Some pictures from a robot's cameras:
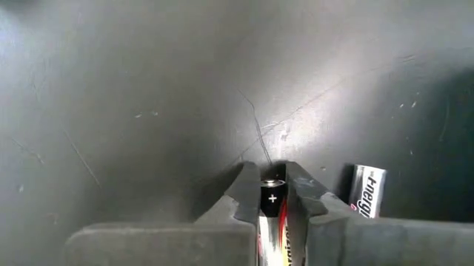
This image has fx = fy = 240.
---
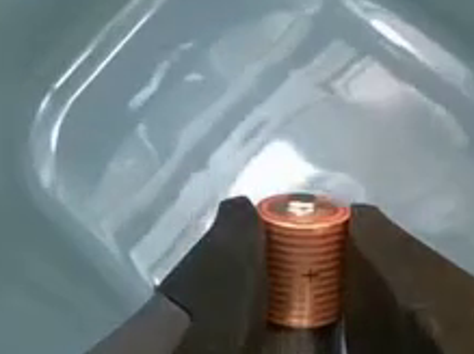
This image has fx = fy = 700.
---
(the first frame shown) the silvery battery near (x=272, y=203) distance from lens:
9.4cm.
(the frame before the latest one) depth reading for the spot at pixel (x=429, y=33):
11.6cm.
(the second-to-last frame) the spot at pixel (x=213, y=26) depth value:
10.1cm.
